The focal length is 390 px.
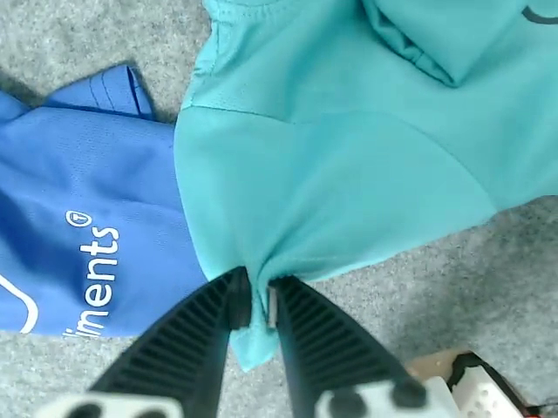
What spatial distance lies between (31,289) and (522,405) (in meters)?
0.299

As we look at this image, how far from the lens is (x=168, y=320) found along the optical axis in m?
0.101

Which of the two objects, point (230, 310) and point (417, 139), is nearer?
point (230, 310)

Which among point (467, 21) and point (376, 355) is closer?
point (376, 355)

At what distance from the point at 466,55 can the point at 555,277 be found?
146 millimetres

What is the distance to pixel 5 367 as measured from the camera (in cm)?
25.1

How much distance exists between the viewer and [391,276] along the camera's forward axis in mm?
224

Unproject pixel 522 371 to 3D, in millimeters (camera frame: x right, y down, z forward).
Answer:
(153, 101, 246)

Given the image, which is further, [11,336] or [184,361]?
[11,336]

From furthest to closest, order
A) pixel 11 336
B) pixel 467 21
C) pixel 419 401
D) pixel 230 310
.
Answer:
pixel 11 336, pixel 467 21, pixel 230 310, pixel 419 401

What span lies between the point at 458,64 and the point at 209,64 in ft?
0.335

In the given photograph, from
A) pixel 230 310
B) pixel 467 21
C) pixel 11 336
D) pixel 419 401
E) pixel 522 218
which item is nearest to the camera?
pixel 419 401

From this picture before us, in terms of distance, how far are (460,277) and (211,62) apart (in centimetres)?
17.6

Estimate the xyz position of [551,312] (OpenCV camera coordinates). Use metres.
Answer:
(0.161, 0.061, 0.232)

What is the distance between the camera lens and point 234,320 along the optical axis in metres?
0.117

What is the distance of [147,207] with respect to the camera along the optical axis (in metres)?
0.206

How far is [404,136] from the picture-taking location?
16.2cm

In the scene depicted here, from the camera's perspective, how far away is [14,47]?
0.185 metres

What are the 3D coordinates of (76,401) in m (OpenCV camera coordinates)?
(-0.037, 0.035, 0.072)

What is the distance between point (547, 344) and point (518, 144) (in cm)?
14.4

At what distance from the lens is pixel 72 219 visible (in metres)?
0.202

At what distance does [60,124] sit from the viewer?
0.182 metres

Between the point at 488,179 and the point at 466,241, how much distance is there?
0.057 m
